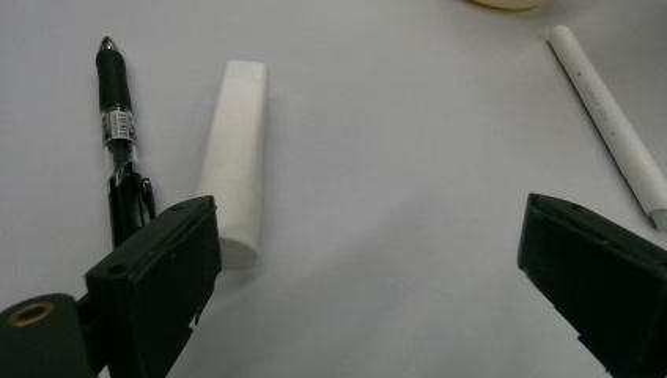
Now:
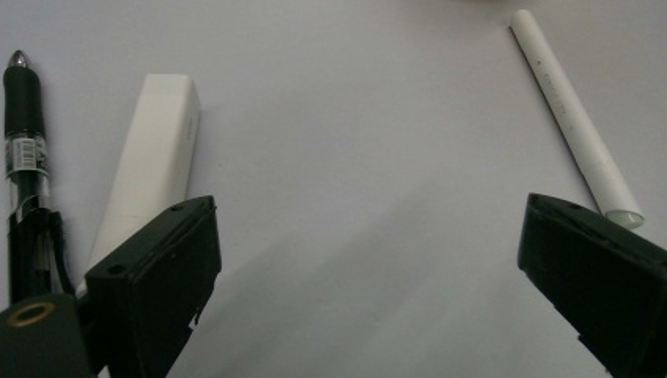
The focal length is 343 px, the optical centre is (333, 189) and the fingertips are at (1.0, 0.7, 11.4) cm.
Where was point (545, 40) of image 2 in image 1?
[584, 53]
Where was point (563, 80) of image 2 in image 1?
[604, 90]
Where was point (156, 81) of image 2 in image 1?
[236, 67]
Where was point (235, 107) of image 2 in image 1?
[299, 98]
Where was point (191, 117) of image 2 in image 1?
[265, 102]
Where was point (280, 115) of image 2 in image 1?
[340, 108]
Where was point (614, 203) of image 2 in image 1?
[656, 203]
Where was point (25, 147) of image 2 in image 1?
[120, 119]
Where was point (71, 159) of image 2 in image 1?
[156, 134]
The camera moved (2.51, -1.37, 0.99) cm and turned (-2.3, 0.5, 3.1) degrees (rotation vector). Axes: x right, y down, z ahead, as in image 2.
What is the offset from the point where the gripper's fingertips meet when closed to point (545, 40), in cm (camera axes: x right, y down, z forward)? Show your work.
Same point in image 1: (584, 53)
Lens distortion: small
Without the rotation = (584, 53) rotated by (2.3, -0.5, -3.1) degrees = (576, 24)
Parallax in x = 576 - 545 = 31 px
Pixels from centre = 576 - 333 = 243 px
Depth = (focal length * move right - pixels from centre * move ahead) / parallax = (343 * 2.51 - 243 * 0.99) / 31 = (860.93 - 240.57) / 31 = 620.36 / 31 = 20.0 cm
Right of the camera ≈ 12.5 cm
Down from the camera ≈ -8.8 cm
Offset = (right, down, depth) - fingertips = (12.5, -8.8, 20.0) - (1.0, 0.7, 11.4) = (11.5, -9.5, 8.6) cm
If I closed now, would that point be between the fingertips? no
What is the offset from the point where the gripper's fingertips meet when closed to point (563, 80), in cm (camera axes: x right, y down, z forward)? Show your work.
Same point in image 1: (604, 90)
Lens distortion: small
Without the rotation = (604, 90) rotated by (2.3, -0.5, -3.1) degrees = (597, 61)
Parallax in x = 597 - 563 = 34 px
Pixels from centre = 597 - 333 = 264 px
Depth = (focal length * move right - pixels from centre * move ahead) / parallax = (343 * 2.51 - 264 * 0.99) / 34 = (860.93 - 261.36) / 34 = 599.57 / 34 = 17.6 cm
Right of the camera ≈ 12.0 cm
Down from the camera ≈ -5.7 cm
Offset = (right, down, depth) - fingertips = (12.0, -5.7, 17.6) - (1.0, 0.7, 11.4) = (11.0, -6.4, 6.2) cm
If I closed now, would that point be between the fingertips? no
